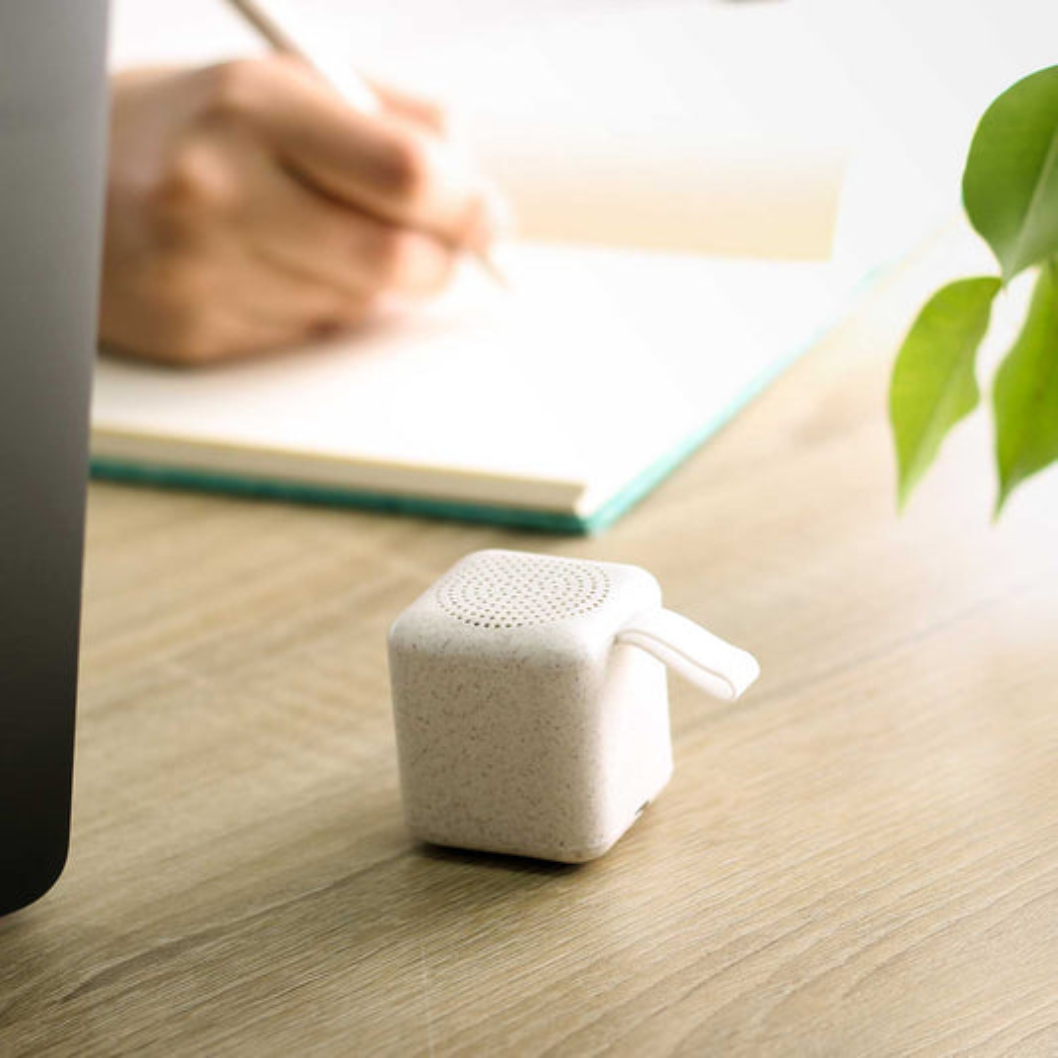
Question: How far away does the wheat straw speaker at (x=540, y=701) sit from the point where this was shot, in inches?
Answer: Around 21.7 inches.

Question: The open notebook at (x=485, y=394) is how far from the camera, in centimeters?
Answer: About 78.1 centimeters.

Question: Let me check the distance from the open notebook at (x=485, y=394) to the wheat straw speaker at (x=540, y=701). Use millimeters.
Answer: Approximately 242 millimeters.

